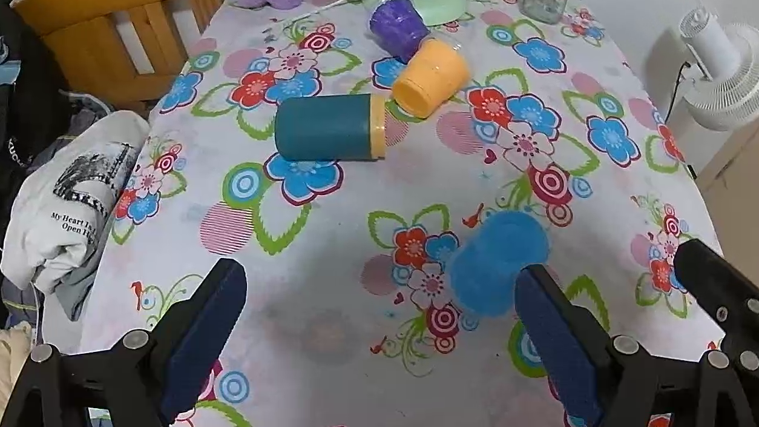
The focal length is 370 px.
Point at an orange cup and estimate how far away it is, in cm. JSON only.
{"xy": [430, 85], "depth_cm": 39.3}
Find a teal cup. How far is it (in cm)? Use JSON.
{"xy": [332, 135], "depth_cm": 35.6}
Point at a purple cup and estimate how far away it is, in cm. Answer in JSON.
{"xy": [400, 28], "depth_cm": 45.9}
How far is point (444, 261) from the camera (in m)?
0.320
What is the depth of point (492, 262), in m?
0.238
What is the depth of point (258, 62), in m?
0.500
